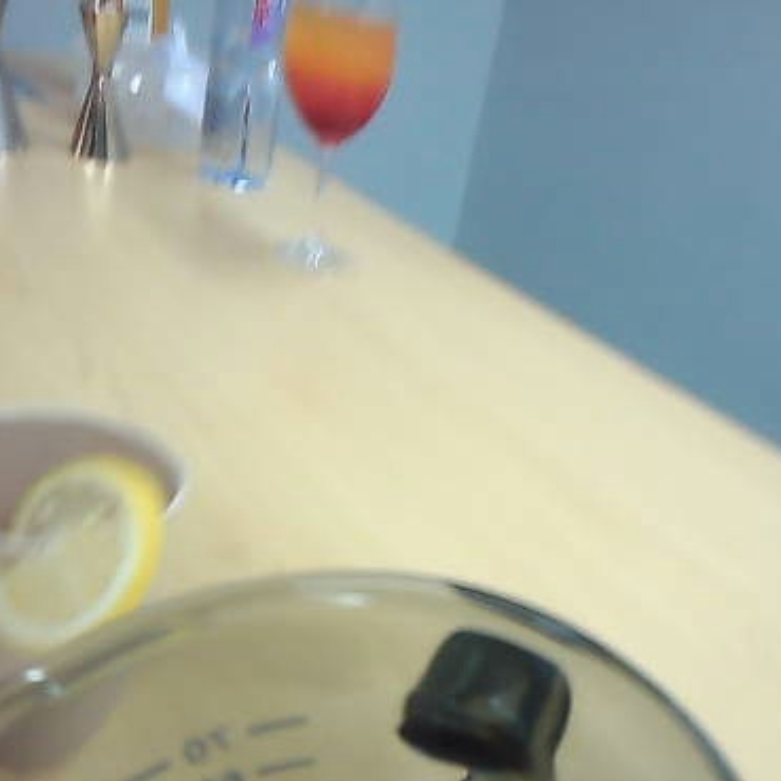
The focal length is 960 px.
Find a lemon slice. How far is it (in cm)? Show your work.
Location: (89, 519)
Endpoints: (26, 649), (130, 462)
Size in the image = √((130 − 26)² + (649 − 462)²) = 214 px
Physical size ≈ 5.3 cm
Depth = focal length × physical size ÷ size in the image = 960 × 5.3 ÷ 214 = 23.8 cm
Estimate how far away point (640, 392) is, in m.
0.662
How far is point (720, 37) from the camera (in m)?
1.755
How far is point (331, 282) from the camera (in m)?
0.717
